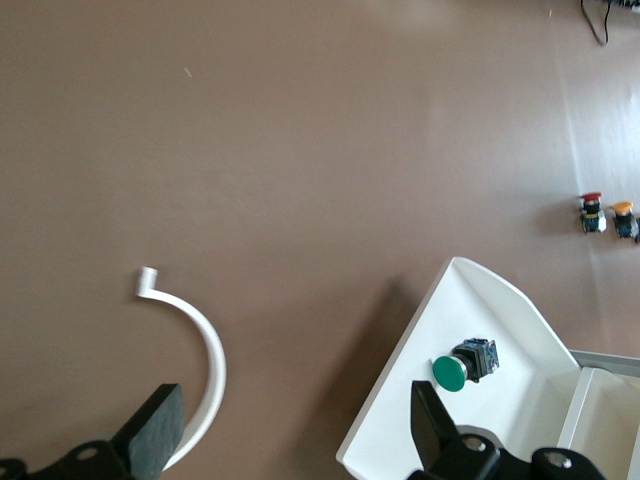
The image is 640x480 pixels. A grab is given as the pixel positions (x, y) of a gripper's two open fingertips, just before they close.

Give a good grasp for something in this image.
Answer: [[193, 348], [226, 335]]

